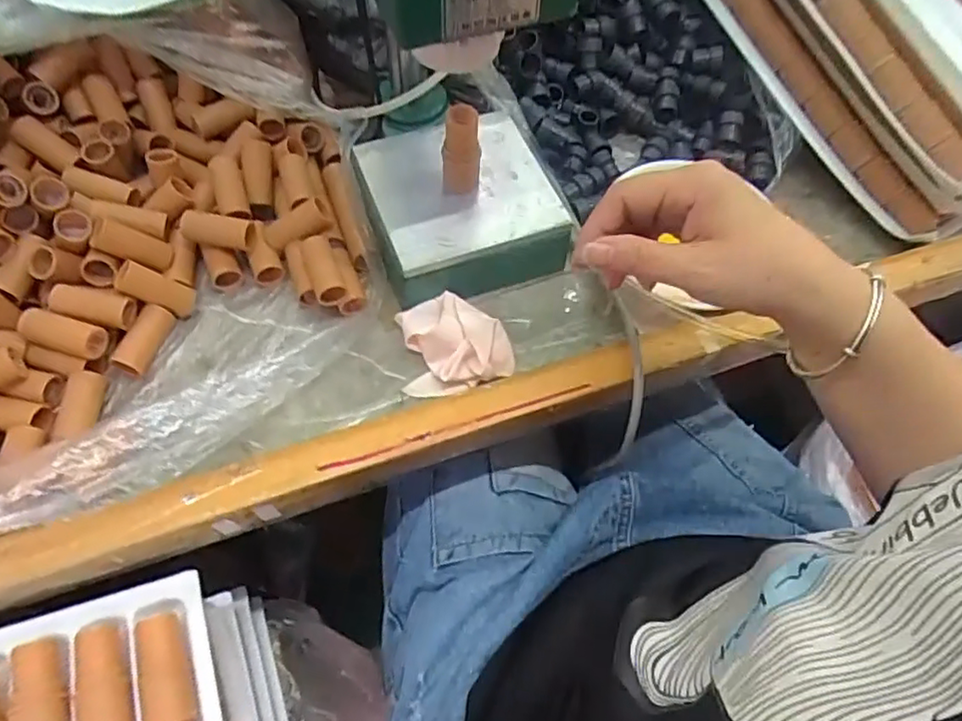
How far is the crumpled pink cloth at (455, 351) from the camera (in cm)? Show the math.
Opposite edges: (404, 344), (512, 344)
True span ~ 7.1 cm
Apparent span = 512 - 404 = 108 px
Focal length ~ 650 px
Distance = focal length * true span / apparent span = 650 * 7.1 / 108 = 42.7 cm
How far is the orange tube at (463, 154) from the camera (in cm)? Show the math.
Opposite edges: (461, 102), (461, 195)
True span ~ 6.1 cm
Apparent span = 195 - 102 = 93 px
Distance = focal length * true span / apparent span = 650 * 6.1 / 93 = 42.6 cm
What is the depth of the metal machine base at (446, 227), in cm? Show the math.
Opposite edges: (376, 241), (558, 188)
True span ~ 13.6 cm
Apparent span = sqrt((558 - 376)**2 + (241 - 188)**2) = 190 px
Distance = focal length * true span / apparent span = 650 * 13.6 / 190 = 46.5 cm
